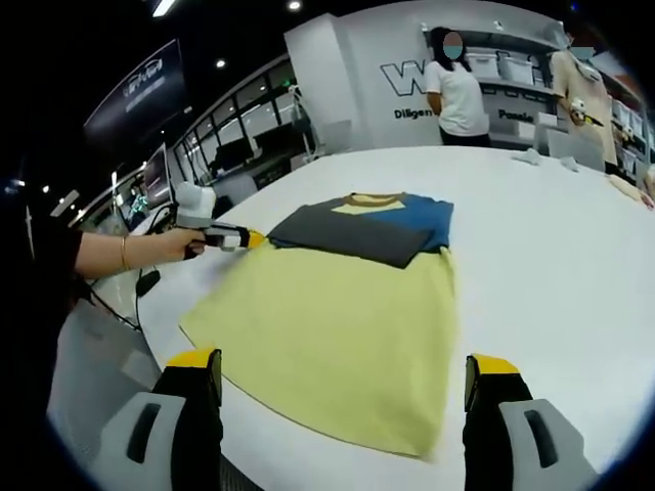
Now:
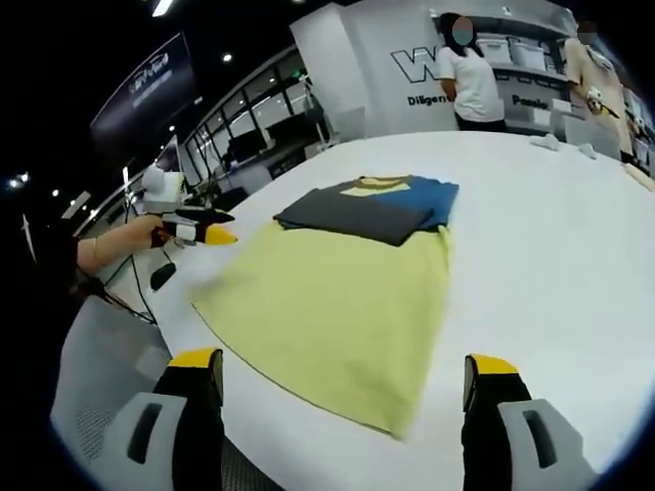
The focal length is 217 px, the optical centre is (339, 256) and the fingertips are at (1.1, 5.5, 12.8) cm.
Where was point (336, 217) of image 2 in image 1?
[333, 237]
